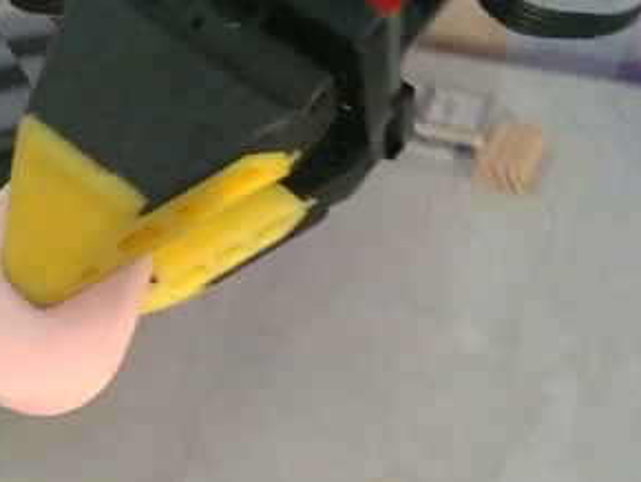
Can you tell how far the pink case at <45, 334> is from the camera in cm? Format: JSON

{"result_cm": 18.3}

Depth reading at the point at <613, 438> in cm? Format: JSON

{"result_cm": 38.8}

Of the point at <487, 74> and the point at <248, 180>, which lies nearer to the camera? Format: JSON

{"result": "point at <248, 180>"}

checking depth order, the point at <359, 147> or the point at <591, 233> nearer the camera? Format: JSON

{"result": "point at <359, 147>"}

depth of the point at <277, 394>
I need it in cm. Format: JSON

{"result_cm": 38.6}

